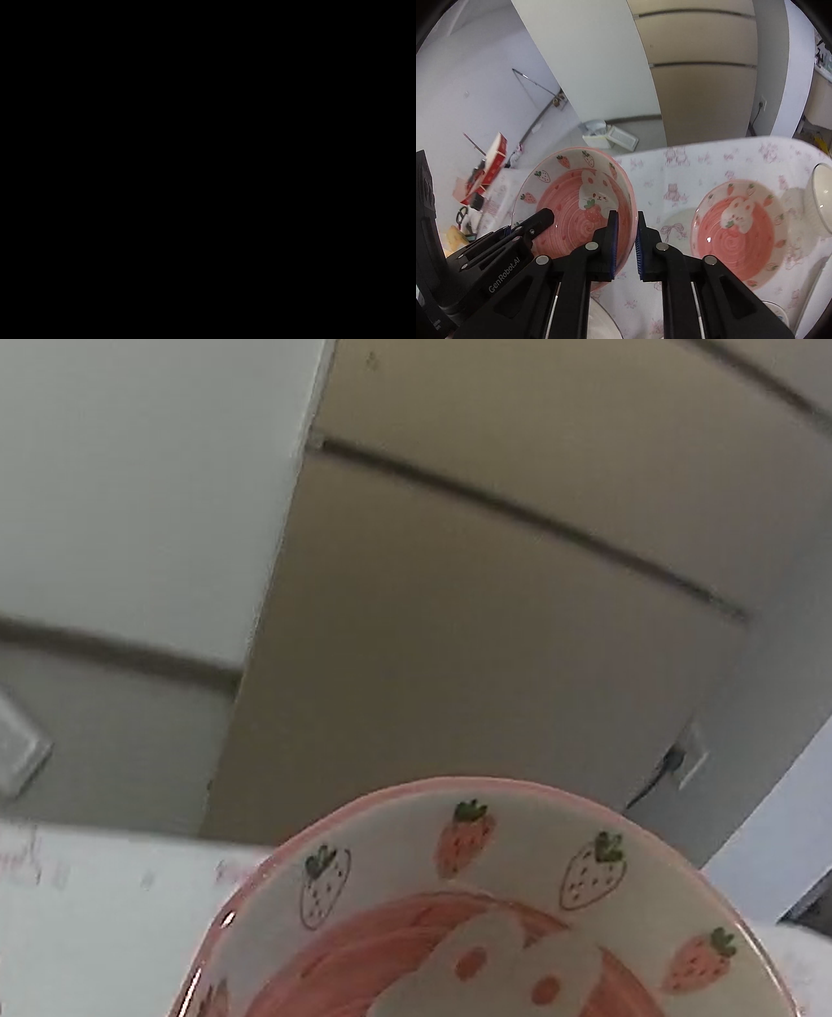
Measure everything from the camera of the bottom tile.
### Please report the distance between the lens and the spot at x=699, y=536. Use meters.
Roughly 0.793 m.

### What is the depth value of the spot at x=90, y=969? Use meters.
Roughly 0.224 m.

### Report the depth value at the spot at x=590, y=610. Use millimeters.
Roughly 839 mm.

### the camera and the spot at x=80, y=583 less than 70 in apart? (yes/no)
Yes.

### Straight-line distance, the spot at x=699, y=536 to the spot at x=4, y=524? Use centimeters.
Roughly 110.8 cm.

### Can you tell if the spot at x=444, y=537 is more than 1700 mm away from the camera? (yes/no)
No.

